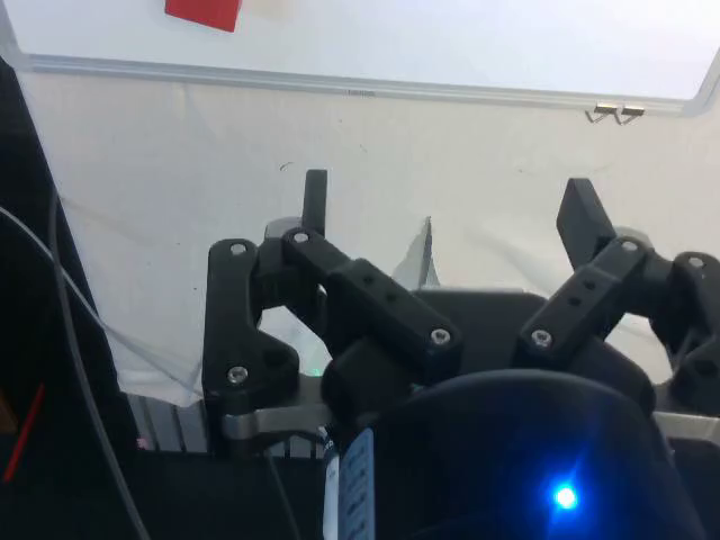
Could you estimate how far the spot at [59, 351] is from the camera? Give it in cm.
119.2 centimetres.
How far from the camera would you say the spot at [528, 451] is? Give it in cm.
10.6 centimetres.
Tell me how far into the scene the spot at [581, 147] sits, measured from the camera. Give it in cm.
62.4 centimetres.
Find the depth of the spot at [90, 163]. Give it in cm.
65.7 centimetres.
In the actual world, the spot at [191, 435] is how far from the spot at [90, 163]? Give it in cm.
51.2 centimetres.
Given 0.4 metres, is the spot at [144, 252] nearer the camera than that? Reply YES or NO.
NO.
